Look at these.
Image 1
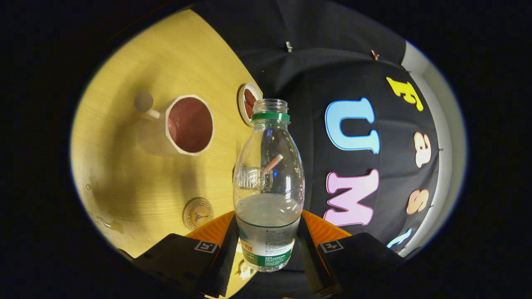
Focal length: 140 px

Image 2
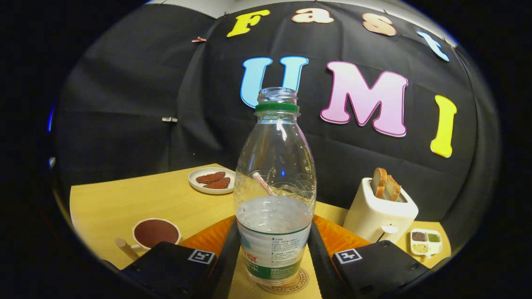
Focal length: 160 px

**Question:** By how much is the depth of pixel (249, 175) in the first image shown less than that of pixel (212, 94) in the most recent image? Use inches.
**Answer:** 28.3 in

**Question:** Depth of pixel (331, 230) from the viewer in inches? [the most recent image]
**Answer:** 4.0 in

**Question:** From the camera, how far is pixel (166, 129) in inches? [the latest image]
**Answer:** 35.9 in

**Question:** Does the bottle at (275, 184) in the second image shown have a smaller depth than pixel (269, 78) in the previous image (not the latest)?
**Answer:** Yes

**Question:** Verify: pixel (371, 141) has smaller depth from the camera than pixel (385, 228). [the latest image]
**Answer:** No

